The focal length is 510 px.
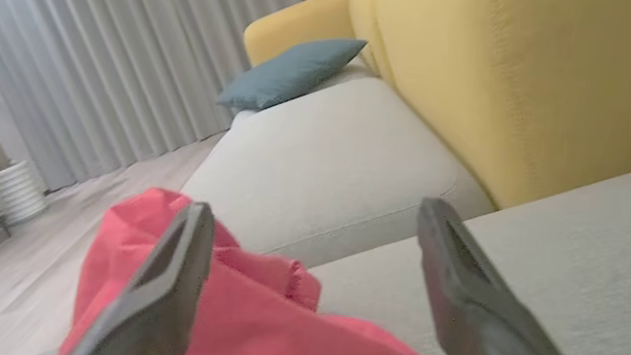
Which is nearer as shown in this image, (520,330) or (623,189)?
(520,330)

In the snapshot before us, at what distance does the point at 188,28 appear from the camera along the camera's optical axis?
12.034 ft

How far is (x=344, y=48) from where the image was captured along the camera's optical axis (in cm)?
179.8

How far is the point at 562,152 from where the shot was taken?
561mm

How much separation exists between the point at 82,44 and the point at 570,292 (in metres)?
4.017

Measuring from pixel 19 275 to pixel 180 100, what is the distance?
1.940 m

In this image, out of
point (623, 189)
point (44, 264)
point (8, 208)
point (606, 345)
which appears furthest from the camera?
point (8, 208)

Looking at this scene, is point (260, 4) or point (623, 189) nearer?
point (623, 189)

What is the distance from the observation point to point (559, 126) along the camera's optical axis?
55.1 centimetres

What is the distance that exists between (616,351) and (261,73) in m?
1.721

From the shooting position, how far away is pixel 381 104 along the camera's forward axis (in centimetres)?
119.1

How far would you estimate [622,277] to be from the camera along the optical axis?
0.317 metres

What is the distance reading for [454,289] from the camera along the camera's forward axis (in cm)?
8.5

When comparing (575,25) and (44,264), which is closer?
(575,25)

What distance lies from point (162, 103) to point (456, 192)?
3484 millimetres

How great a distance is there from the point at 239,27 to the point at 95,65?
3.685 ft

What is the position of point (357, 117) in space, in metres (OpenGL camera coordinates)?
(0.091, 0.129, -1.102)

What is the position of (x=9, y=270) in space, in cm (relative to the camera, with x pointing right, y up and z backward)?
(-141.4, -42.9, -231.2)

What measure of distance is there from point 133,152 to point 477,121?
3.674 m

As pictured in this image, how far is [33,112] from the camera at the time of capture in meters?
3.874

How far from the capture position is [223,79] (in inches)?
148.37

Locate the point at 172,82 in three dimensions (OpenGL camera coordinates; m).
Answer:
(-1.072, 0.709, -3.783)

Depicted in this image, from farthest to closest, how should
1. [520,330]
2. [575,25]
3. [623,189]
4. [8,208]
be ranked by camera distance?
[8,208], [575,25], [623,189], [520,330]
